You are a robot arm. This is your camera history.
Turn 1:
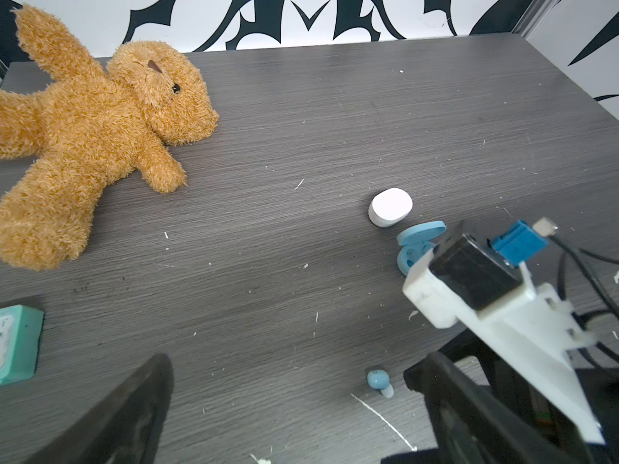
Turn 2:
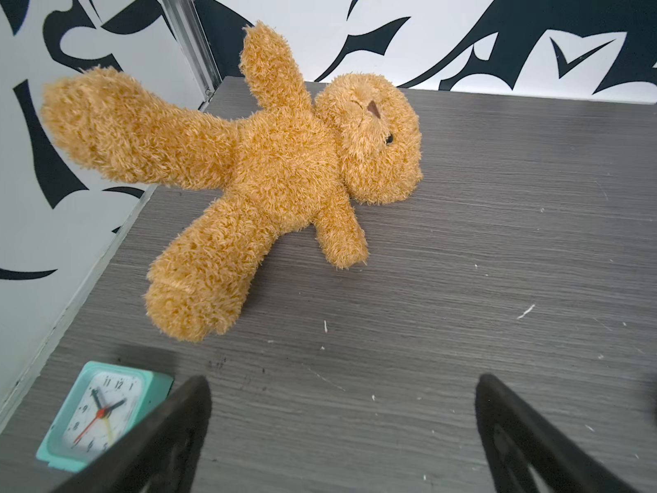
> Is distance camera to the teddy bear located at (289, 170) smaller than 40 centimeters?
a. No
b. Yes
b. Yes
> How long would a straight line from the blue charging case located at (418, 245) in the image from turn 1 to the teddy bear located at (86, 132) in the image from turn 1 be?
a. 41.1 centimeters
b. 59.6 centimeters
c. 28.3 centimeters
a. 41.1 centimeters
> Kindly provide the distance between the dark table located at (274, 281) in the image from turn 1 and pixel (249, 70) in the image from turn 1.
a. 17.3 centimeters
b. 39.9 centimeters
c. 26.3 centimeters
b. 39.9 centimeters
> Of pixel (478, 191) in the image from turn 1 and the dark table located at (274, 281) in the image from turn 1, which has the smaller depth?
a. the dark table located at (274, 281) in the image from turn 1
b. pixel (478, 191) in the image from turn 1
a. the dark table located at (274, 281) in the image from turn 1
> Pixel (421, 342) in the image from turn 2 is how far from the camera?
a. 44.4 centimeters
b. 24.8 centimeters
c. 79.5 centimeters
b. 24.8 centimeters
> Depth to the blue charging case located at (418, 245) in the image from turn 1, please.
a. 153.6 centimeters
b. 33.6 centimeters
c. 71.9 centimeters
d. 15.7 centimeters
b. 33.6 centimeters
